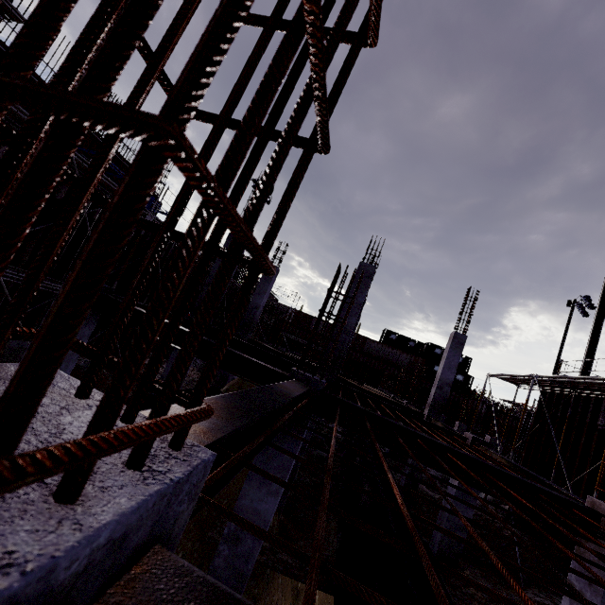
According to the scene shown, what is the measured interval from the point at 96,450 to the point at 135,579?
0.32 m

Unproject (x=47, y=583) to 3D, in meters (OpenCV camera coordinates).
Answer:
(-0.30, 0.33, 0.35)

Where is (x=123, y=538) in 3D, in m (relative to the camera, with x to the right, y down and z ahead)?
(-0.29, 0.38, 0.48)

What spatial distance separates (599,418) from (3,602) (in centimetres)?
1504

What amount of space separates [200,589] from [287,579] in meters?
7.55

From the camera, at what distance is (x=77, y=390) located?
2.56 ft

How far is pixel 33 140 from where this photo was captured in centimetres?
61

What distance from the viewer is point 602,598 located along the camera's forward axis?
399 centimetres

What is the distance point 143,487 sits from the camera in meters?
0.54

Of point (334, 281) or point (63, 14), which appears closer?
point (63, 14)

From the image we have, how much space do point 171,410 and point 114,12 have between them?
4.47 ft

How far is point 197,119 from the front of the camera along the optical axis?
975 millimetres

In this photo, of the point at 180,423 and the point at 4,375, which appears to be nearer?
the point at 180,423

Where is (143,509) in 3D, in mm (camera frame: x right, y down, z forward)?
(-270, 351, 512)

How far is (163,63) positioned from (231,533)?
586cm

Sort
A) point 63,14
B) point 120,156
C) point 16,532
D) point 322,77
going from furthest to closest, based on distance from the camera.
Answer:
point 120,156 → point 322,77 → point 63,14 → point 16,532

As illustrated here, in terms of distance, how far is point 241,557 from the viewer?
15.3ft

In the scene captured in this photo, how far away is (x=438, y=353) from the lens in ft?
138

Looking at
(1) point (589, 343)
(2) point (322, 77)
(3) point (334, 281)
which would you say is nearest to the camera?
(2) point (322, 77)

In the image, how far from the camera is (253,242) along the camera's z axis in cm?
62

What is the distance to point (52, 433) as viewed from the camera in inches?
23.1

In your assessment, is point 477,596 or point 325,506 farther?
point 477,596

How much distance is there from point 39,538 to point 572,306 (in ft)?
124
